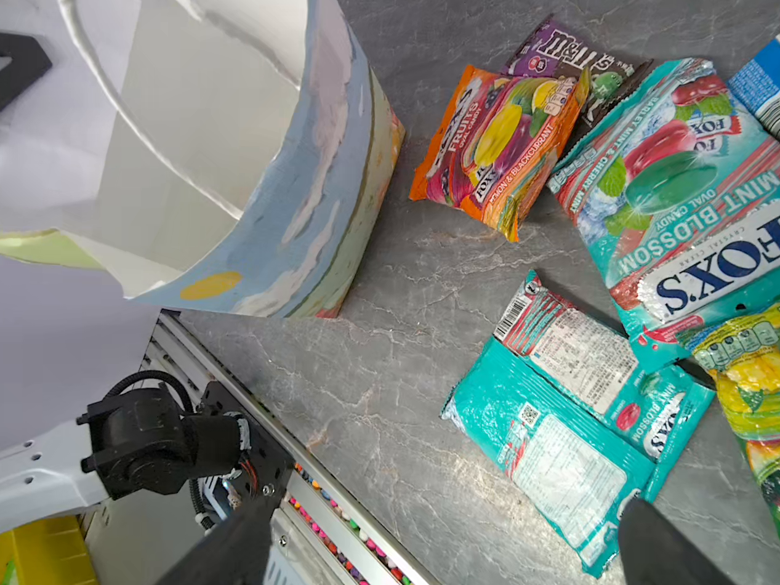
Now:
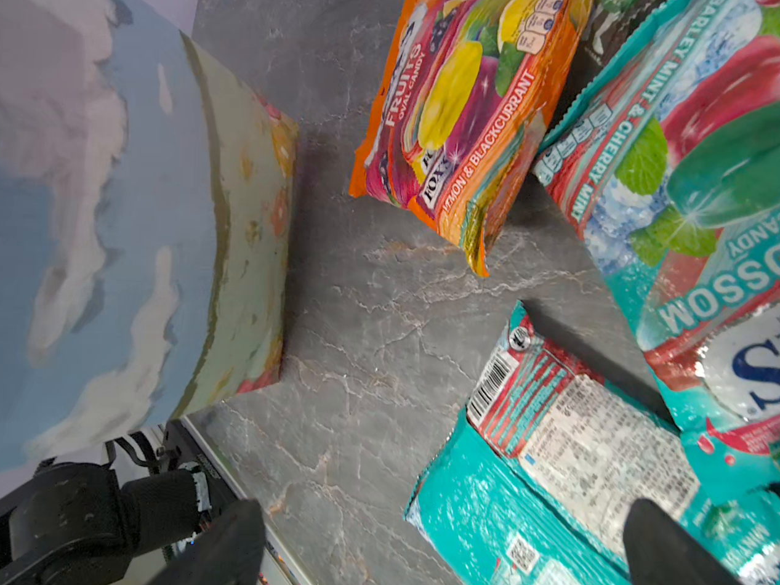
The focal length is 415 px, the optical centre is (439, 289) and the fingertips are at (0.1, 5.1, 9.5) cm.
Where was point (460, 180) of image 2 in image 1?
[503, 183]
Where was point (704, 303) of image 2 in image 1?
[643, 256]
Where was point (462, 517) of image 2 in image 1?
[487, 399]
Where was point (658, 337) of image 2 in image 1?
[617, 278]
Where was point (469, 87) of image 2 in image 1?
[512, 130]
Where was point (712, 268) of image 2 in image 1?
[647, 236]
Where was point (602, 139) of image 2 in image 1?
[590, 166]
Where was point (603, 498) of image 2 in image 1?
[582, 373]
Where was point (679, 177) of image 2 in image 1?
[631, 187]
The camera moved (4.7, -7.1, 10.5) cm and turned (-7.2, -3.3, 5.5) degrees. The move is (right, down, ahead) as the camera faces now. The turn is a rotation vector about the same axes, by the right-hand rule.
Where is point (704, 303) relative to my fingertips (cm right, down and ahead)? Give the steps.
In image 1: (643, 256)
Lens distortion: small
Corrected for the turn = (643, 256) rotated by (7.2, 3.3, -5.5) degrees = (671, 179)
Shift in y = 179 - 303 = -124 px
Pixels from centre = 179 - 289 = -110 px
Depth = (focal length × move down - pixels from centre × move ahead) / shift = (415 × (-7.1) - (-110) × 10.5) / (-124) = (-2946.5 - (-1155)) / (-124) = -1791.5 / (-124) = 14.4 cm
Right of the camera = (x - centre x) × depth / focal length = (704 - 439) × 14.4 / 415 = 9.2 cm
Down from the camera = (y - centre y) × depth / focal length = (303 - 289) × 14.4 / 415 = 0.5 cm
From the fingertips = (right, down, depth) - fingertips = (9.2, 0.5, 14.4) - (0.1, 5.1, 9.5) = (9.1, -4.6, 4.9) cm
Would closing now pinch that exact spot? no
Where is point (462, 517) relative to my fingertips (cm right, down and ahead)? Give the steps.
In image 1: (487, 399)
Lens distortion: small
Corrected for the turn = (487, 399) rotated by (7.2, 3.3, -5.5) degrees = (518, 339)
Shift in y = 339 - 517 = -178 px
Pixels from centre = 339 - 289 = 50 px
Depth = (focal length × move down - pixels from centre × move ahead) / shift = (415 × (-7.1) - 50 × 10.5) / (-178) = (-2946.5 - 525) / (-178) = -3471.5 / (-178) = 19.5 cm
Right of the camera ≈ 1.1 cm
Down from the camera ≈ 10.0 cm
From the fingertips = (right, down, depth) - fingertips = (1.1, 10.0, 19.5) - (0.1, 5.1, 9.5) = (1.0, 4.9, 10.0) cm
Would closing now pinch that exact spot? no
